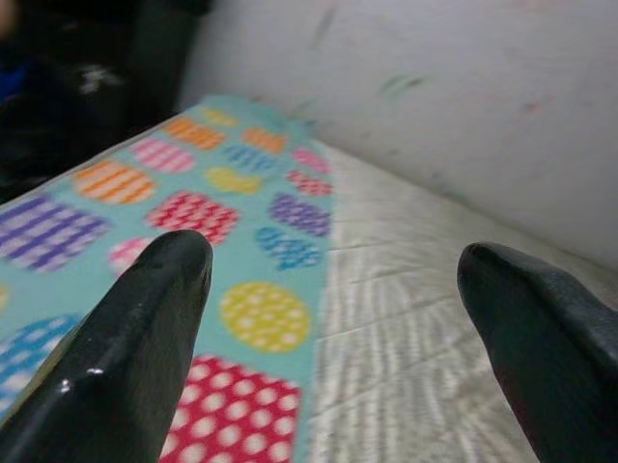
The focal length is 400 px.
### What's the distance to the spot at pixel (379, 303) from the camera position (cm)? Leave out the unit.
69.7

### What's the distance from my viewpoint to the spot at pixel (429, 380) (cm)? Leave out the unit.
58.1

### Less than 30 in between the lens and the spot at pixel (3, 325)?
Yes.

